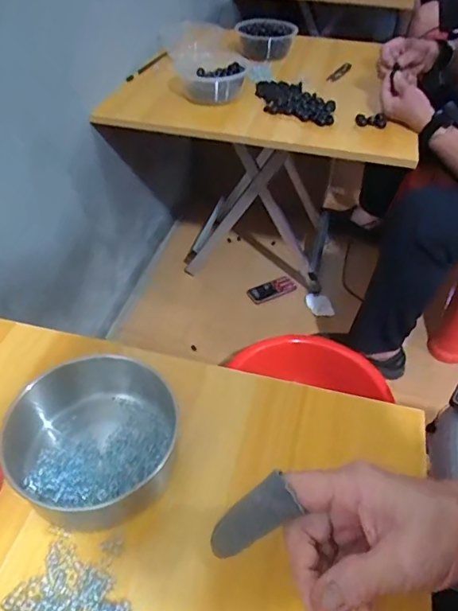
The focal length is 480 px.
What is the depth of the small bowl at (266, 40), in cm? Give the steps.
Edges: (234, 29), (298, 29)
Real span ≈ 14.8 cm
Span in the image = 298 - 234 = 64 px
Depth = focal length · real span / span in the image = 480 · 14.8 / 64 = 111.0 cm
